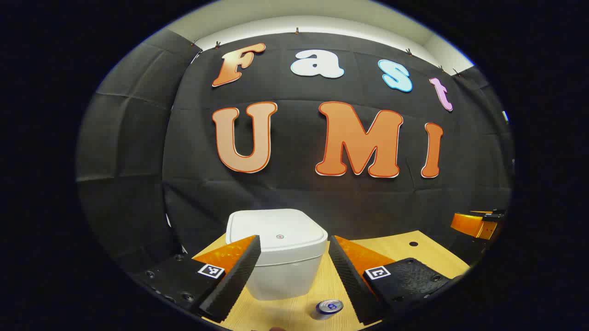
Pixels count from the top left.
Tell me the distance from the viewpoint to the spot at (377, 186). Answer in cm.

55.6 centimeters

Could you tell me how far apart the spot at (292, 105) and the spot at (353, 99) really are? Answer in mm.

243 millimeters

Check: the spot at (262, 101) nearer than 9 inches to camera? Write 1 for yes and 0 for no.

0

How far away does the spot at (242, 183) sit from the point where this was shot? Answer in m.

0.618 meters

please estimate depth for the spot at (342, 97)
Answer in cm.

49.2 centimeters

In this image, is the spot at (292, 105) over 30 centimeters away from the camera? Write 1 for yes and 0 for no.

1

